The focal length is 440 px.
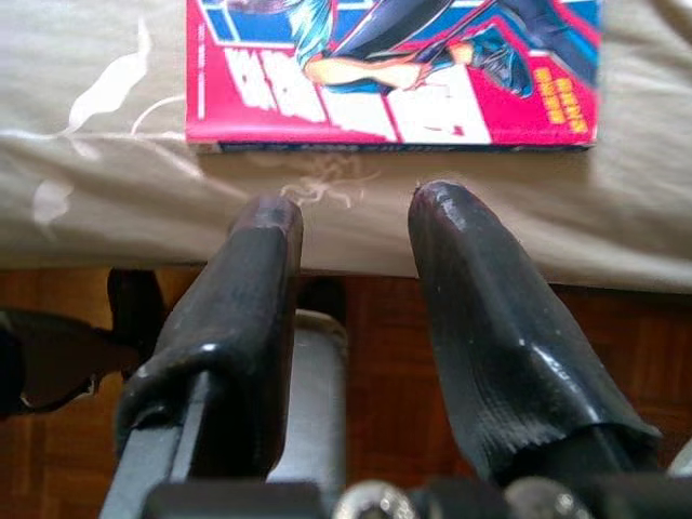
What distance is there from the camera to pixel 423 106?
0.22m

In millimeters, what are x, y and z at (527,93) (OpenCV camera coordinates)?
(94, -82, 218)

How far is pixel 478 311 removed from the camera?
6.4 centimetres

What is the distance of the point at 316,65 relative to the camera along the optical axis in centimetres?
22.4

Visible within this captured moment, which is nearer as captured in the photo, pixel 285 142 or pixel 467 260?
pixel 467 260

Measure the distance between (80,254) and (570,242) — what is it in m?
0.30

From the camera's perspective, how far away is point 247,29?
22.5cm

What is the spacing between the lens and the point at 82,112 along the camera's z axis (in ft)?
0.77

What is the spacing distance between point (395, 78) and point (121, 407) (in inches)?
7.93

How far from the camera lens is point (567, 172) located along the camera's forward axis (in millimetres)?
228

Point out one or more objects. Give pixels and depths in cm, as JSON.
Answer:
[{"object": "comic book", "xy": [389, 70], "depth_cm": 22.1}]

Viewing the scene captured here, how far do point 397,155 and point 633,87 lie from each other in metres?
0.13

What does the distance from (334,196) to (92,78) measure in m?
0.14

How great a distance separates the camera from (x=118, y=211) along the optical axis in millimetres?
252

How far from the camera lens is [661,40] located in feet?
0.71

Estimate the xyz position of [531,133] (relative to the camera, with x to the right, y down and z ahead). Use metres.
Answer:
(0.096, -0.062, 0.218)

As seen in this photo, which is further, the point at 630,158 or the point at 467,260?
the point at 630,158
